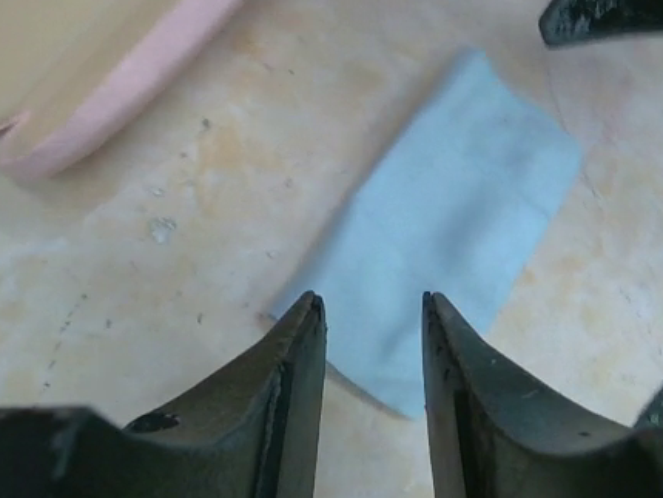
From the camera, how far is the light blue cloth seen at <463, 230> in cm?
Its depth is about 22.8 centimeters.
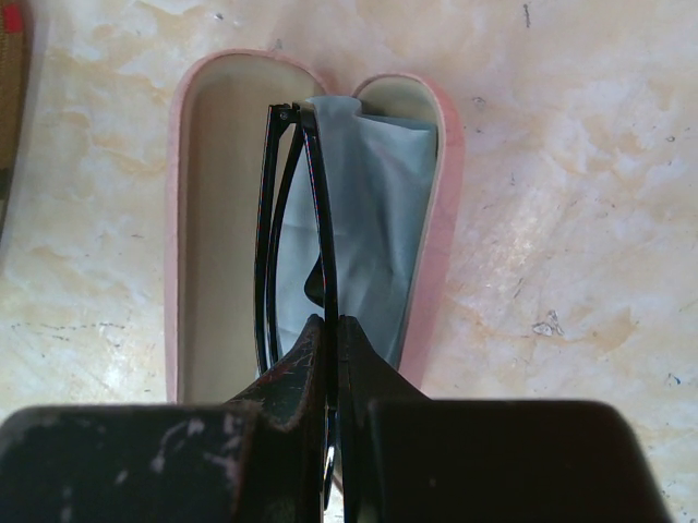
From the camera, how far is the black-framed sunglasses seen at <324, 218> in cm?
Its depth is about 12.4 centimeters.
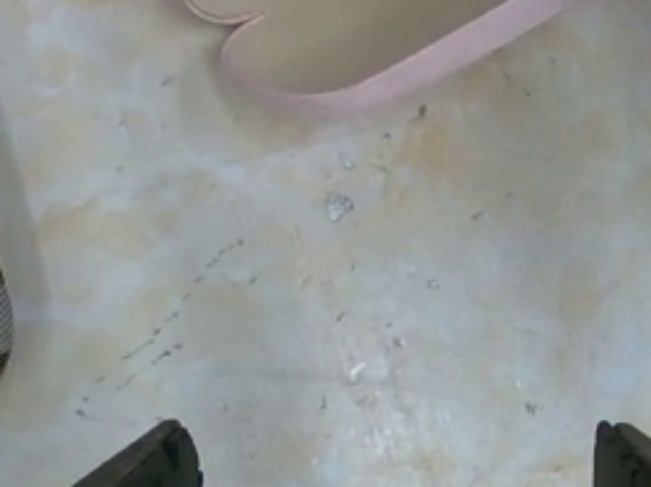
From the camera, how far is point <570, 268> in cm?
Its depth is about 32.2 centimeters.
